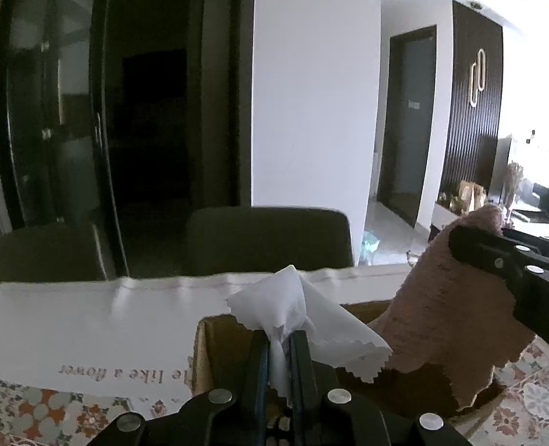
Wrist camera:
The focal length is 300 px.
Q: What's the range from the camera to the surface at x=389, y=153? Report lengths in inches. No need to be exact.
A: About 134 in
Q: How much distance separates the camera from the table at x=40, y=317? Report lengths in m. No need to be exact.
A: About 0.43 m
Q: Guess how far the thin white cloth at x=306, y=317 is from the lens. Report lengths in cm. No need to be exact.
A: About 13 cm
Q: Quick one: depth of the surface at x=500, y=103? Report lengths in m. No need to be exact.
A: About 2.09 m
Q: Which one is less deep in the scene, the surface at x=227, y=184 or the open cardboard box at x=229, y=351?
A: The open cardboard box at x=229, y=351
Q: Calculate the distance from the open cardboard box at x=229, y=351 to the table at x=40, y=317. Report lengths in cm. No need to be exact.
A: About 45 cm
